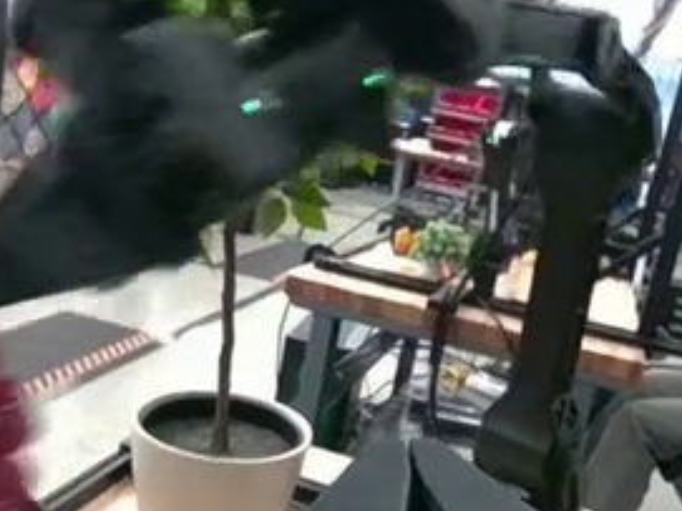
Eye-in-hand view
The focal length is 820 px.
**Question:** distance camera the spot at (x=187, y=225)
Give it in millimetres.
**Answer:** about 310 mm

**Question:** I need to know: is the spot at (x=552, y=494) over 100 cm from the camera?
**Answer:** no

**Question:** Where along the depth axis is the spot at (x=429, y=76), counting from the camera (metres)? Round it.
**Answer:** about 0.35 m

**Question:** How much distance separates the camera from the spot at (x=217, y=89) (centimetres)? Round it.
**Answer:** about 31 cm

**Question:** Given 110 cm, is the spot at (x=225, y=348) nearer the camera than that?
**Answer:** yes

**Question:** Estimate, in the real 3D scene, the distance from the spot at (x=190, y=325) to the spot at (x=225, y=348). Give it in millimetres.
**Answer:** about 3660 mm

